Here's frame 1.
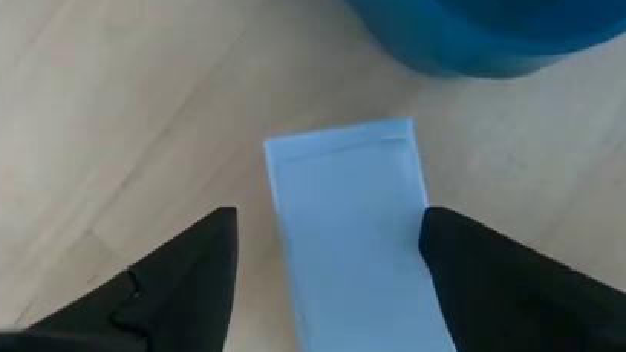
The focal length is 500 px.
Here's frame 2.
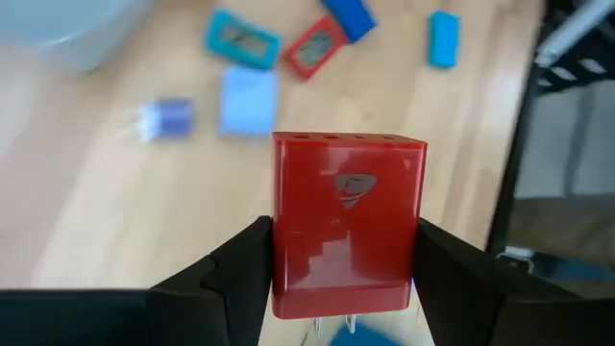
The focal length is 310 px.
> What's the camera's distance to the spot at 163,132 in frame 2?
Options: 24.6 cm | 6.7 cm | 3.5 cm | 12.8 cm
24.6 cm
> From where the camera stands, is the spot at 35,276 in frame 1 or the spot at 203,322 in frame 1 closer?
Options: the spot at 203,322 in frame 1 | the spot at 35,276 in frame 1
the spot at 203,322 in frame 1
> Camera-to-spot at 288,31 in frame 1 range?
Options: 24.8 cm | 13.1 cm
13.1 cm
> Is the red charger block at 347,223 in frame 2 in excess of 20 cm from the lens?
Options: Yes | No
No
